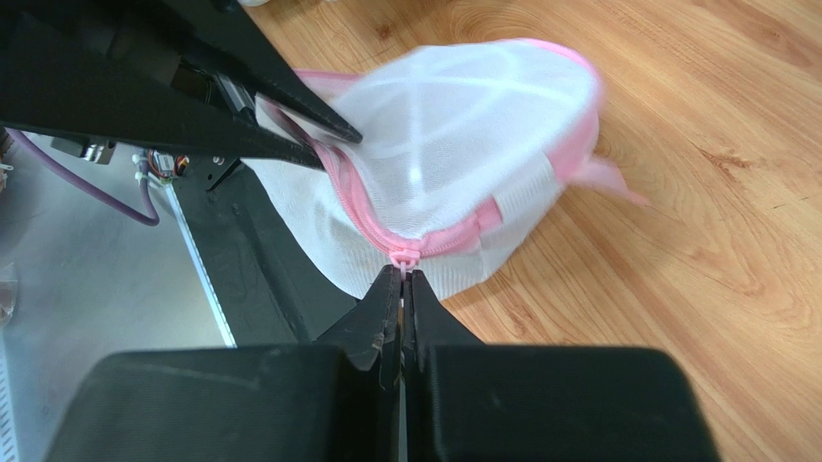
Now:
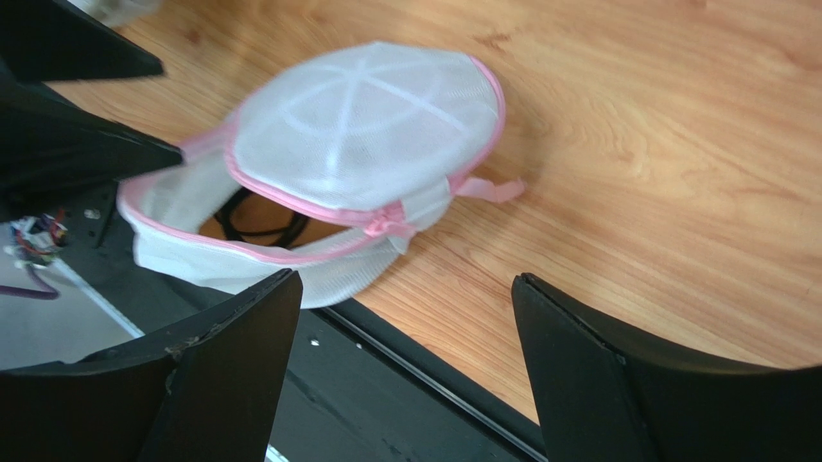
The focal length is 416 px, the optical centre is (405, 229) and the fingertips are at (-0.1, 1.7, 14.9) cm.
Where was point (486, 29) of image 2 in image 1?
[721, 147]
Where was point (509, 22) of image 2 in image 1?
[755, 149]
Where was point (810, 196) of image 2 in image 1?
out of view
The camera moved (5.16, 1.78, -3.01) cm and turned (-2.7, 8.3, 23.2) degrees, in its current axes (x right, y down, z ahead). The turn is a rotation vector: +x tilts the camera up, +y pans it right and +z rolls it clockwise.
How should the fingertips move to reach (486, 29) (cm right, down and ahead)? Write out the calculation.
Same point in image 1: (721, 147)
Lens distortion: small
With the camera's turn undone = (721, 147) rotated by (2.7, -8.3, -23.2) degrees = (585, 36)
Disparity in x = 585 − 486 = 99 px
Pixels from centre = 585 − 405 = 180 px
Depth = (focal length × move right − pixels from centre × move ahead) ÷ disparity = (416 × 5.16 − 180 × (-3.01)) ÷ 99 = (2146.56 − (-541.8)) ÷ 99 = 2688.36 ÷ 99 = 27.2 cm
Right of the camera = (x − centre x) × depth ÷ focal length = (486 − 405) × 27.2 ÷ 416 = 5.3 cm
Down from the camera = (y − centre y) × depth ÷ focal length = (29 − 229) × 27.2 ÷ 416 = -13.1 cm
From the fingertips = (right, down, depth) − fingertips = (5.3, -13.1, 27.2) − (-0.1, 1.7, 14.9) = (5.4, -14.8, 12.3) cm
Between the fingers? no
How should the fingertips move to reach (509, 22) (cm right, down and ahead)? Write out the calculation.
Same point in image 1: (755, 149)
Lens distortion: small
With the camera's turn undone = (755, 149) rotated by (2.7, -8.3, -23.2) degrees = (612, 27)
Disparity in x = 612 − 509 = 103 px
Pixels from centre = 612 − 405 = 207 px
Depth = (focal length × move right − pixels from centre × move ahead) ÷ disparity = (416 × 5.16 − 207 × (-3.01)) ÷ 103 = (2146.56 − (-623.07)) ÷ 103 = 2769.63 ÷ 103 = 26.9 cm
Right of the camera ≈ 6.8 cm
Down from the camera ≈ -13.6 cm
From the fingertips = (right, down, depth) − fingertips = (6.8, -13.6, 26.9) − (-0.1, 1.7, 14.9) = (6.9, -15.3, 12.0) cm
Between the fingers? no
